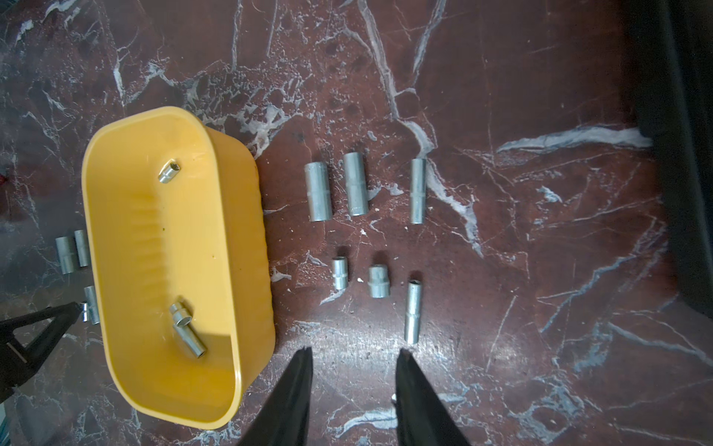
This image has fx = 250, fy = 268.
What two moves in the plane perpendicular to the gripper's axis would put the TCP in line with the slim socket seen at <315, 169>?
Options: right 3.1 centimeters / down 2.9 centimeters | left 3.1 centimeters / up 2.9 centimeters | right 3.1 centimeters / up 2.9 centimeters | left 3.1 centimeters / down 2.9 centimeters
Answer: left 3.1 centimeters / up 2.9 centimeters
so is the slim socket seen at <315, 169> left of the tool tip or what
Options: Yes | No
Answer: Yes
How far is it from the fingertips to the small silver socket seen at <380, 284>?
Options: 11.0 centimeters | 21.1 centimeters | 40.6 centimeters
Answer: 11.0 centimeters
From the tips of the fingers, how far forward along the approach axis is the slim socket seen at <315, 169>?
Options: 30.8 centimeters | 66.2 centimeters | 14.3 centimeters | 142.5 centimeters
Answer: 14.3 centimeters
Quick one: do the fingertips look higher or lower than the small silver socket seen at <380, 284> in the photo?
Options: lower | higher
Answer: lower
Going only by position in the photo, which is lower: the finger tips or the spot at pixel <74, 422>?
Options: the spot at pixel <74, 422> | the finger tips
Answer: the spot at pixel <74, 422>
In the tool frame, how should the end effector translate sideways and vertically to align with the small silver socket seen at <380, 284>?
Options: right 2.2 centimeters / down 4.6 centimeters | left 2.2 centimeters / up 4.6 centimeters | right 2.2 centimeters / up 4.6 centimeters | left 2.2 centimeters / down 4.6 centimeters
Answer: right 2.2 centimeters / down 4.6 centimeters
